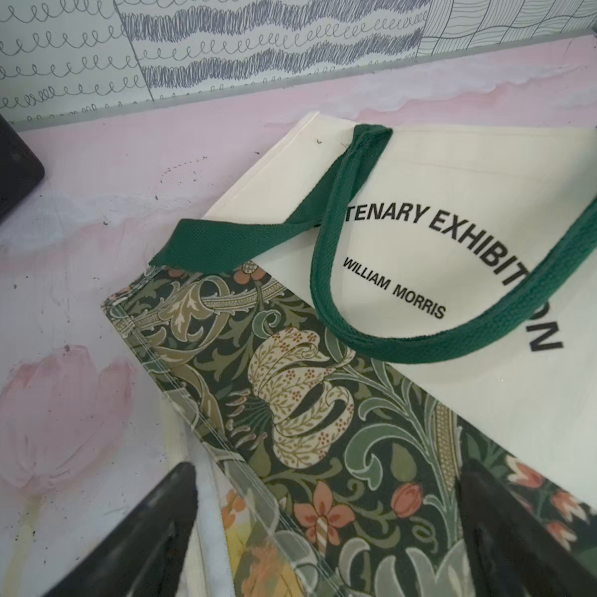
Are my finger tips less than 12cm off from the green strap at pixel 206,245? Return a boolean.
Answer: false
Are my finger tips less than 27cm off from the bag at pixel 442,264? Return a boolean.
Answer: true
